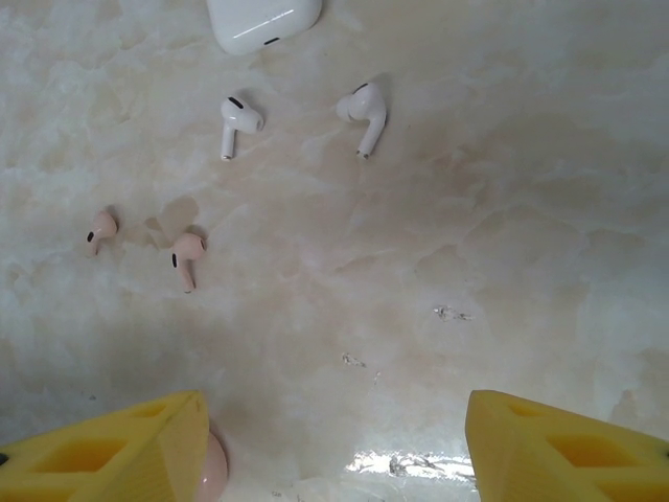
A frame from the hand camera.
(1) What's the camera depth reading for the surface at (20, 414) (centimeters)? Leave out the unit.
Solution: 28.7
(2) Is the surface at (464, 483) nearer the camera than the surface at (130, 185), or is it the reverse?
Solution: surface at (464, 483)
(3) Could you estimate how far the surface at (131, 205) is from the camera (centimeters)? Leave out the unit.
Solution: 25.1
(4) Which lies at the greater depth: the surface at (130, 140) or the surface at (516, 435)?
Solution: surface at (130, 140)
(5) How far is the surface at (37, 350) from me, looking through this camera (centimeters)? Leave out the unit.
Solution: 28.1
